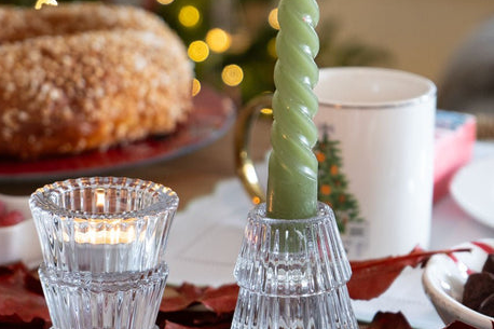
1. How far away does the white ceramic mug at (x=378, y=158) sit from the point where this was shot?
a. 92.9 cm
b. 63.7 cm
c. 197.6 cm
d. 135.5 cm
a. 92.9 cm
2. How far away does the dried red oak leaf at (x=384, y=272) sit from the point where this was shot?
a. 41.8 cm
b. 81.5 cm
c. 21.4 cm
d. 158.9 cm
b. 81.5 cm
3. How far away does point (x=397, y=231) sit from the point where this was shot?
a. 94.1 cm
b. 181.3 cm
a. 94.1 cm
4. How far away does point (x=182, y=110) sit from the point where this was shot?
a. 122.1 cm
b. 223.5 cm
a. 122.1 cm
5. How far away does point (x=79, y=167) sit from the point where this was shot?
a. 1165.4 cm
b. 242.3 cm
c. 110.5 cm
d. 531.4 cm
c. 110.5 cm
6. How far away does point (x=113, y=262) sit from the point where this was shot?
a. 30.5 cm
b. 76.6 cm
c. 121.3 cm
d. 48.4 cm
b. 76.6 cm
